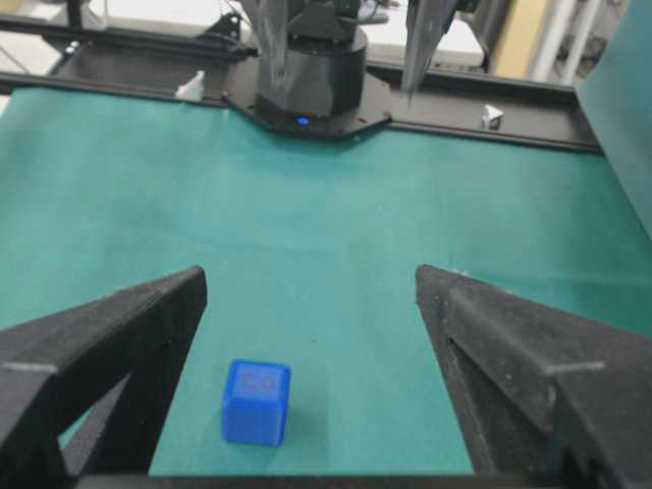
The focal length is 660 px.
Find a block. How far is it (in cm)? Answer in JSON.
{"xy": [257, 402], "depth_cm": 40.3}
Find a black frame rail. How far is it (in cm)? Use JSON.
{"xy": [509, 97], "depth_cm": 86.8}
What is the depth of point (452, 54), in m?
1.046
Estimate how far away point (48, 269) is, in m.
0.520
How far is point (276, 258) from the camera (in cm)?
57.5
